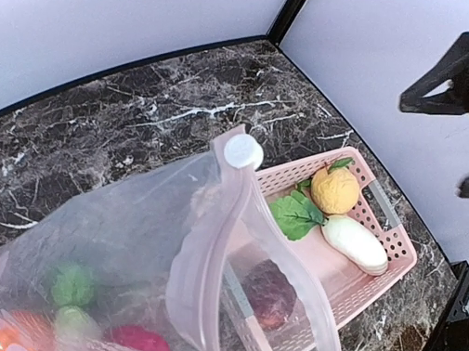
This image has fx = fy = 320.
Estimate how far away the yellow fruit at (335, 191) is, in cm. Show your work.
Actual size ~ 6.5 cm
Endpoints: (335, 169), (335, 213)
Size in pixels = 213 - 169 = 44 px
Distance = focal length * actual size / size in pixels = 320 * 6.5 / 44 = 47.3 cm
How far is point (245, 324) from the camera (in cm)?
30.9
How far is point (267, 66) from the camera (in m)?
0.62
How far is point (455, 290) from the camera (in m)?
0.55
